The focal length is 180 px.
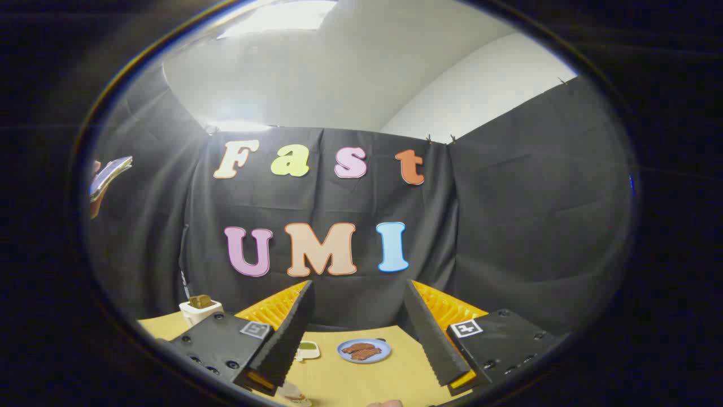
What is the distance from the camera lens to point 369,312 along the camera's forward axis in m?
0.814

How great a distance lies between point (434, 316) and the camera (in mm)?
88

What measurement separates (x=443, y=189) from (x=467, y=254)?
0.456 metres

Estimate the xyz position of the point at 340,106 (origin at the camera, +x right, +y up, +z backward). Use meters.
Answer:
(-0.285, 1.395, -1.829)

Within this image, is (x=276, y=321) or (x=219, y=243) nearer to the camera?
(x=276, y=321)

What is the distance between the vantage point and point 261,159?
3.062 feet

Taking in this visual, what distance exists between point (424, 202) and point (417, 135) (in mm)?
916

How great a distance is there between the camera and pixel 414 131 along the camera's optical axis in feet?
5.244

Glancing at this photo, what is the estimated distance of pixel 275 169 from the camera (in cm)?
93.1

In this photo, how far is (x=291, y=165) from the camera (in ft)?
3.122

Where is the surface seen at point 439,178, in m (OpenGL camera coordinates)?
(0.461, 0.229, -1.078)

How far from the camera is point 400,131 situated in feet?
6.172

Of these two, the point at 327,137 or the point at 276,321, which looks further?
the point at 327,137

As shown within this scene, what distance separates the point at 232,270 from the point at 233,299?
195mm

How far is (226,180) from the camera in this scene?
34.12 inches

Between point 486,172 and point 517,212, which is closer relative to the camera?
point 517,212

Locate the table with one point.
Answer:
(395, 379)

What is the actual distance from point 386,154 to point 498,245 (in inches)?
33.82
